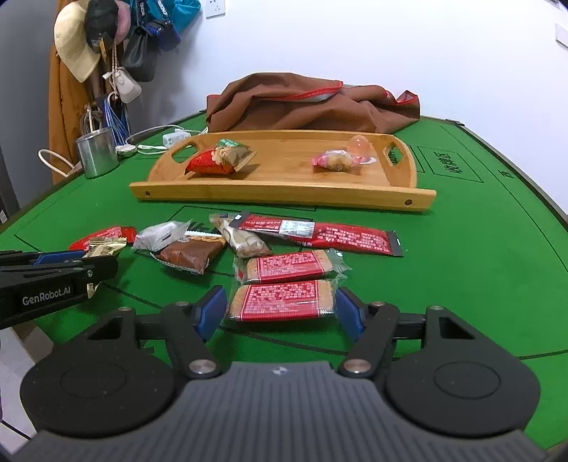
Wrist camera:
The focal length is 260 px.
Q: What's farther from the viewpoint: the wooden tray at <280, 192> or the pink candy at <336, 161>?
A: pink candy
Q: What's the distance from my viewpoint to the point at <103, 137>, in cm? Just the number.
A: 43.4
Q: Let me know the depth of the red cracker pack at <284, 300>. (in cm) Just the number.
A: 14.8
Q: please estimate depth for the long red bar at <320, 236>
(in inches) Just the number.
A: 8.9
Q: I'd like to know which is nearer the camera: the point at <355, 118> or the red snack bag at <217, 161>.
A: red snack bag at <217, 161>
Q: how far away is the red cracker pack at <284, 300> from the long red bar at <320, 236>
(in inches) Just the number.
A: 3.5
